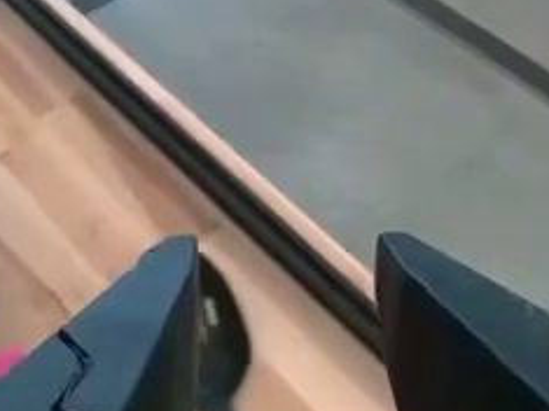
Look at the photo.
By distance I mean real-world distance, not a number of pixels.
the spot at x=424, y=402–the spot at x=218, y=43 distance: 1.80 m.
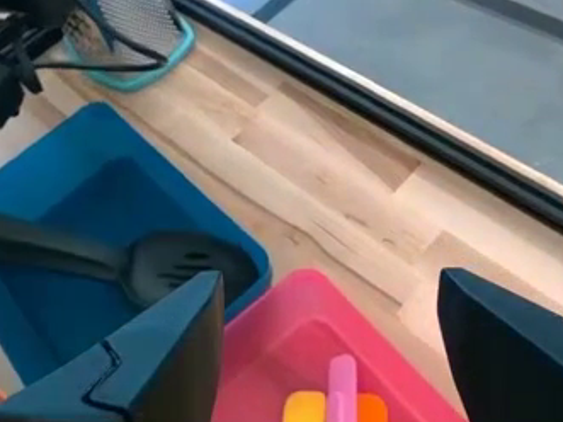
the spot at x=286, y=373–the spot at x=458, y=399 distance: 0.13 m.
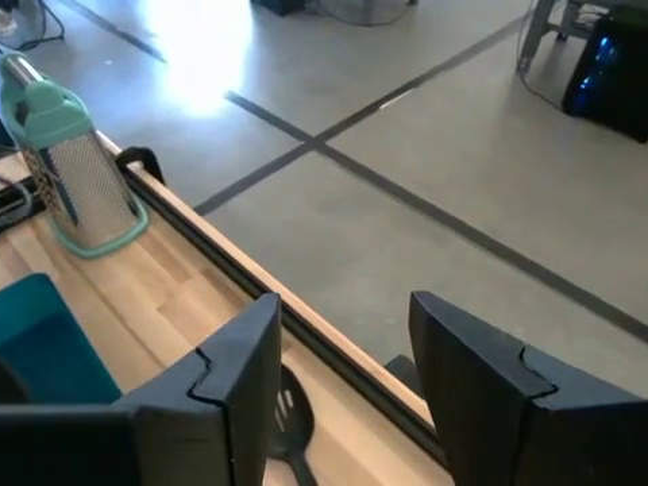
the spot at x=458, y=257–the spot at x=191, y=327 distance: 1.39 m.
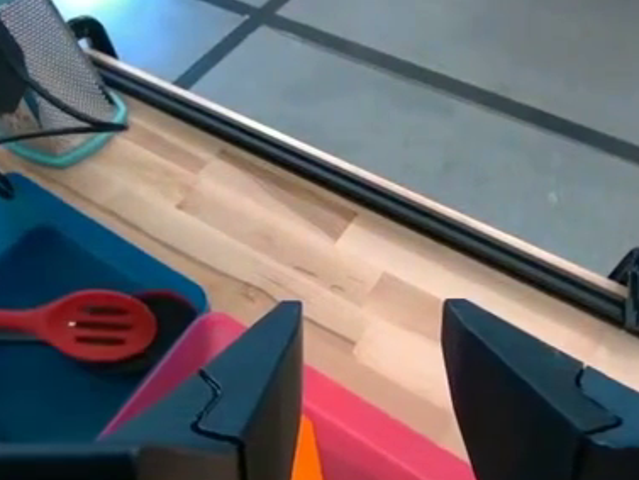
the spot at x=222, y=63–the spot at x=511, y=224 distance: 1.18 m.
